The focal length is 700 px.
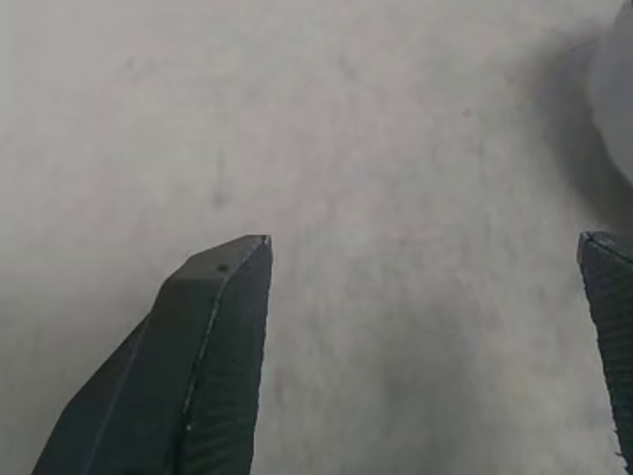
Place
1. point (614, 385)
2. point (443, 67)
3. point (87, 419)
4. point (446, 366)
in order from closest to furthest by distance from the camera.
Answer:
point (87, 419) < point (614, 385) < point (446, 366) < point (443, 67)

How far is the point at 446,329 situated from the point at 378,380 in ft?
0.056

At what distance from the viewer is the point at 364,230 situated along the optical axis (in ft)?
0.469

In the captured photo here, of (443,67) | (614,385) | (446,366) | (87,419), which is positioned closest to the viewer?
(87,419)

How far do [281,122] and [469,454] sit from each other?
8.4 cm

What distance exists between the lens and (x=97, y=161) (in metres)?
0.155

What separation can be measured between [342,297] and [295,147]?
40 mm

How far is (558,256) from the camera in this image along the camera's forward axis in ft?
0.463

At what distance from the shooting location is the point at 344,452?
0.379ft

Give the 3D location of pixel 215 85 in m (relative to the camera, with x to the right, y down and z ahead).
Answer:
(-0.024, -0.037, 0.169)

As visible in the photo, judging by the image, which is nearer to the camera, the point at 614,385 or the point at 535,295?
the point at 614,385

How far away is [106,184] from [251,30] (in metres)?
0.059

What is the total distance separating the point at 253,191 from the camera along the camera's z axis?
0.489 feet

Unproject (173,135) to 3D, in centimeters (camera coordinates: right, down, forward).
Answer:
(-3.2, -2.3, 15.9)

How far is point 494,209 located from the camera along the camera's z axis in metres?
0.148

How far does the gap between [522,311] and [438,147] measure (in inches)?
1.74

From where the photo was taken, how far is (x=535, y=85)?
171 mm

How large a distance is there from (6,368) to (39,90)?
0.073 meters

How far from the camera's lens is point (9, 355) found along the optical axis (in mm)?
128

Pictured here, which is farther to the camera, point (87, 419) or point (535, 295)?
point (535, 295)

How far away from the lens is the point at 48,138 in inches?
6.28

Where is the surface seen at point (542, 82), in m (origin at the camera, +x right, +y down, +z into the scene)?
(0.058, -0.040, 0.172)
